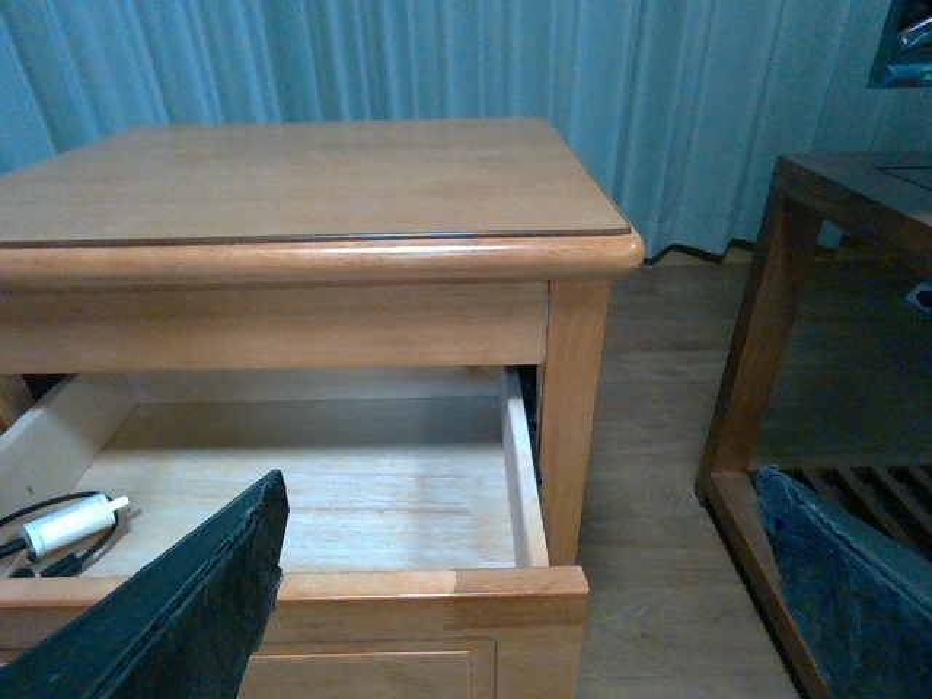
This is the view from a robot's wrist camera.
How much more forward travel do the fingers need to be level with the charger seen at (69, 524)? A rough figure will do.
19 centimeters
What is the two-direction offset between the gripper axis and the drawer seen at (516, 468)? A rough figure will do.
2 centimeters to the right and 17 centimeters down
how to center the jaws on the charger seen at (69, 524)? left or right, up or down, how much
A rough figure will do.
26 centimeters to the left and 21 centimeters down
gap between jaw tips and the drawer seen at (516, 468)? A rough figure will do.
26 centimeters
